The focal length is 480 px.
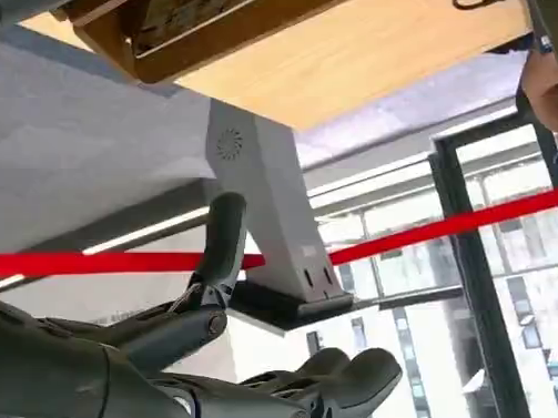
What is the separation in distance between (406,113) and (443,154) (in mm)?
828

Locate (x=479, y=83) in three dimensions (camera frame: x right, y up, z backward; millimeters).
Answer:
(1305, 818, -3155)

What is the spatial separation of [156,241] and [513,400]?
2680mm

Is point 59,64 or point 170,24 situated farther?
point 59,64

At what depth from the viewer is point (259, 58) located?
46.7 cm

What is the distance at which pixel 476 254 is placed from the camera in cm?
348.0

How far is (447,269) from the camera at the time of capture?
3880 mm

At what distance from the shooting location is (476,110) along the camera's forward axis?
359.1 centimetres

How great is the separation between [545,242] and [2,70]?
11.079 feet

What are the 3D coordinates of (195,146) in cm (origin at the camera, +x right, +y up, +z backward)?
(-52.7, 39.2, -301.2)

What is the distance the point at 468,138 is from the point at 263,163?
2933 mm

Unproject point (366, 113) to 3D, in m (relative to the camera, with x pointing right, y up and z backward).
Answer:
(0.573, 0.628, -3.174)

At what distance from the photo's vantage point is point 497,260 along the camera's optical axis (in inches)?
136.44

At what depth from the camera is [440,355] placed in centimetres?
365.7

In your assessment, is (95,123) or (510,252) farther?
(510,252)

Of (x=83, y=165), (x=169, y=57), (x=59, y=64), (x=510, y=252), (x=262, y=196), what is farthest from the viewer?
(x=510, y=252)

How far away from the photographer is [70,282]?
3246mm

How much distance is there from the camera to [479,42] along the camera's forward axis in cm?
55.2

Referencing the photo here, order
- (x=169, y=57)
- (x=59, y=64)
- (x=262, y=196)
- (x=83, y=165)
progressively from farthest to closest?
1. (x=83, y=165)
2. (x=59, y=64)
3. (x=262, y=196)
4. (x=169, y=57)

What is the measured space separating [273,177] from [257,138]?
133 mm

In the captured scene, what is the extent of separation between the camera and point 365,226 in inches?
168.68

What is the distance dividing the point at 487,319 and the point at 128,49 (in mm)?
3645

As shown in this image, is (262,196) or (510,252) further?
(510,252)
